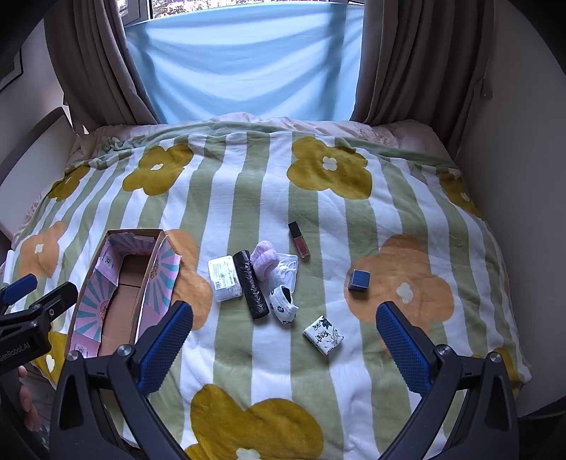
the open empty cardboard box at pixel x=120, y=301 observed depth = 15.3 in
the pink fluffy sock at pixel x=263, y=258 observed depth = 16.1 in
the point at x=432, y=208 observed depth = 18.5 in
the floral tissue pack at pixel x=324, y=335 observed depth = 14.4 in
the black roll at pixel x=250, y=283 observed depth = 16.8 in
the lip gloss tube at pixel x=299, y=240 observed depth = 18.9 in
